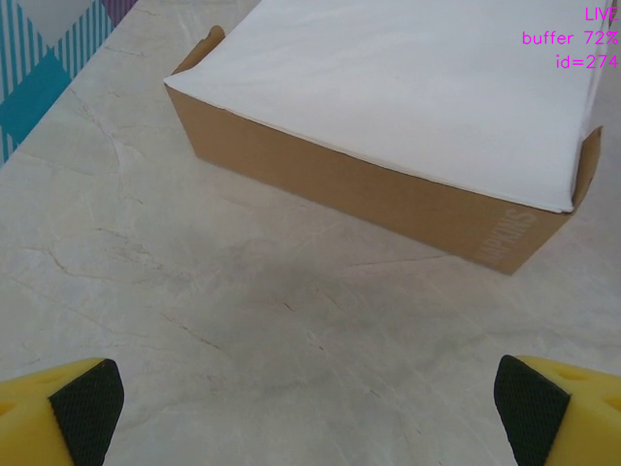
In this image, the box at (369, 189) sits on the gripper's right.
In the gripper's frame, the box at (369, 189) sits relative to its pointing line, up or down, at 0.9 centimetres up.
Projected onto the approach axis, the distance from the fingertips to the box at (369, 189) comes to 11.1 centimetres.
